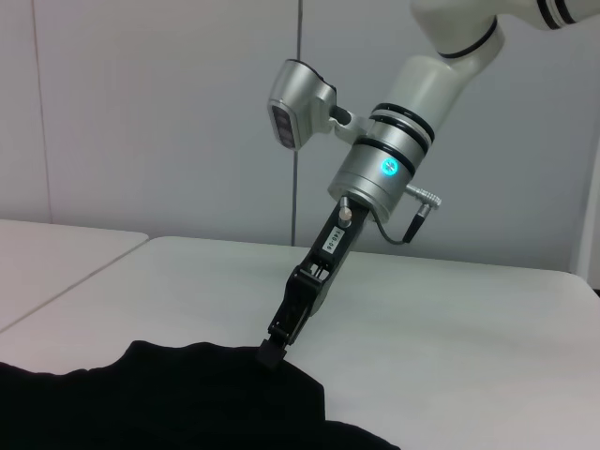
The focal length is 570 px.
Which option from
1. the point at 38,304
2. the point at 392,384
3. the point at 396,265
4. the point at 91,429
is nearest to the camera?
the point at 91,429

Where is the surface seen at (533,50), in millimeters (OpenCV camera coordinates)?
(301, -224, 723)

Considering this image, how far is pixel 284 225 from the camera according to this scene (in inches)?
32.84

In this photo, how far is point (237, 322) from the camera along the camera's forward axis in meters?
0.564

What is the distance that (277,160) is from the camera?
31.95 inches

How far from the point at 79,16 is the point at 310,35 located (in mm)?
323

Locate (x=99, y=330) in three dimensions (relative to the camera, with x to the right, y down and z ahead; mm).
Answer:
(-182, 96, 539)

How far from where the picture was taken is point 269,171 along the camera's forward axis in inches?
32.15

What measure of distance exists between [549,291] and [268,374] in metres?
0.391

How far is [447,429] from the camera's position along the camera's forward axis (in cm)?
40.8

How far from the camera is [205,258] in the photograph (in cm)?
75.0

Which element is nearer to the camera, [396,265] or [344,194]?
[344,194]

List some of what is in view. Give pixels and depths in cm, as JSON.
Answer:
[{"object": "pale wall", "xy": [170, 112], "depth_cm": 81.5}]

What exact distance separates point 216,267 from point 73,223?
29.6 centimetres

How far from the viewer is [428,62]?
0.466 meters

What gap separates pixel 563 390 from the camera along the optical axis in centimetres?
46.3

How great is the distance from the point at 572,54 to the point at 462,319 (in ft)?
1.240

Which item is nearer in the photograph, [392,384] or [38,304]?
[392,384]
